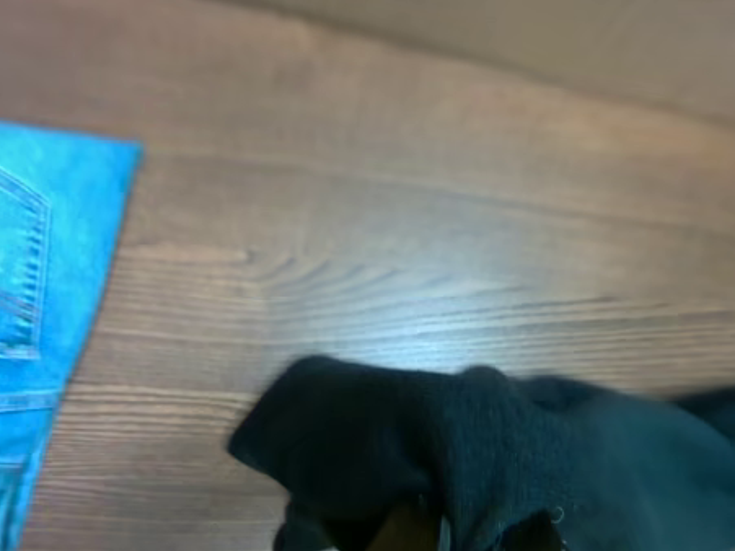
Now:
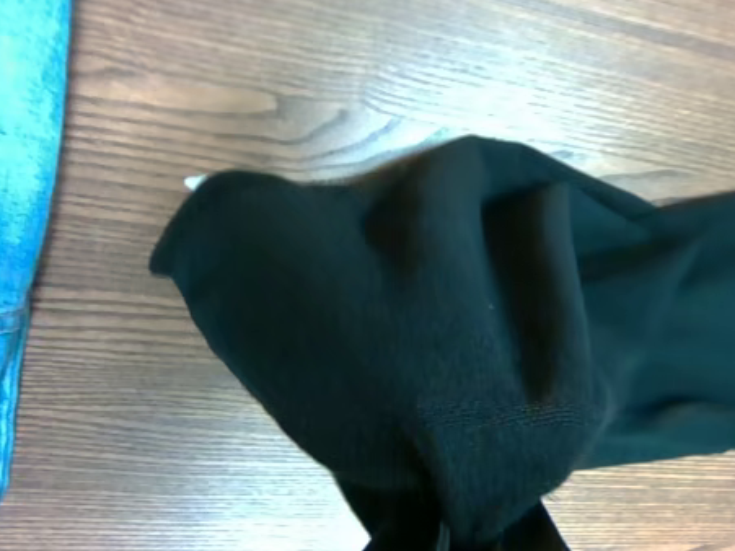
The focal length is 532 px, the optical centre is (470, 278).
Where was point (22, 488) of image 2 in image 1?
[27, 549]
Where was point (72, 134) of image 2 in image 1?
[110, 280]
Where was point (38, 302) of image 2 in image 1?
[67, 395]
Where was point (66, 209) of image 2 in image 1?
[98, 328]
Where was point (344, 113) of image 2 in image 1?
[292, 259]
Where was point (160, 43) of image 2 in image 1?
[174, 223]
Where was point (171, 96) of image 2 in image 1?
[178, 255]
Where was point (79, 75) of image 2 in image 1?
[121, 245]
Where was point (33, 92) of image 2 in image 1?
[95, 252]
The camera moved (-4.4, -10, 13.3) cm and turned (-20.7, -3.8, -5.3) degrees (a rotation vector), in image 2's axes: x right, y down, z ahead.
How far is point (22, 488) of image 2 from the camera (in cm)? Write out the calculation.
In image 1: (27, 549)
Lens distortion: small
Without the rotation = (27, 549) rotated by (20.7, 3.8, 5.3) degrees = (108, 296)
Disparity in y = 296 - 488 = -192 px
Pixels from centre = 296 - 278 = 18 px
Depth = (focal length * move down - pixels from centre * move ahead) / disparity = (532 * (-10) - 18 * 13.3) / (-192) = (-5320 - 239.4) / (-192) = -5559.4 / (-192) = 29.0 cm
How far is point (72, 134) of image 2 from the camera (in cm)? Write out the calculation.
In image 1: (110, 280)
Lens distortion: small
Without the rotation = (110, 280) rotated by (20.7, 3.8, 5.3) degrees = (145, 50)
Disparity in y = 50 - 134 = -84 px
Pixels from centre = 50 - 278 = -228 px
Depth = (focal length * move down - pixels from centre * move ahead) / disparity = (532 * (-10) - (-228) * 13.3) / (-84) = (-5320 - (-3032.4)) / (-84) = -2287.6 / (-84) = 27.2 cm
